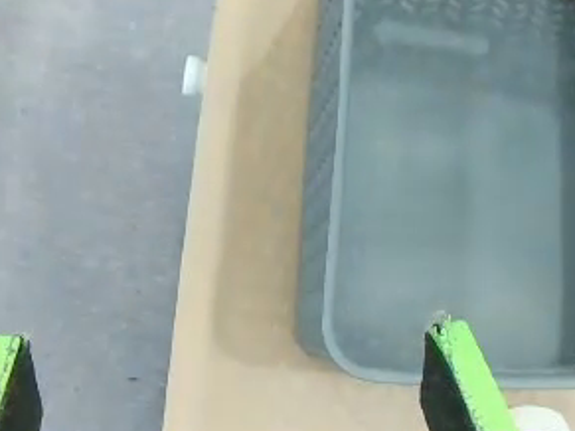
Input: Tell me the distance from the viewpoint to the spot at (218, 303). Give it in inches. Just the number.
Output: 16.6
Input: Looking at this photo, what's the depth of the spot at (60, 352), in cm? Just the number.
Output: 120.4
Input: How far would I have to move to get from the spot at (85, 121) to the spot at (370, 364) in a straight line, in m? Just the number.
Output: 1.007
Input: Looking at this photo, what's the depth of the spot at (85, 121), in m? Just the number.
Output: 1.298
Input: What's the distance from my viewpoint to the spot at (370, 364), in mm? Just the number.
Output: 425
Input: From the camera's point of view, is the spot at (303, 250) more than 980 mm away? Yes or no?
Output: no
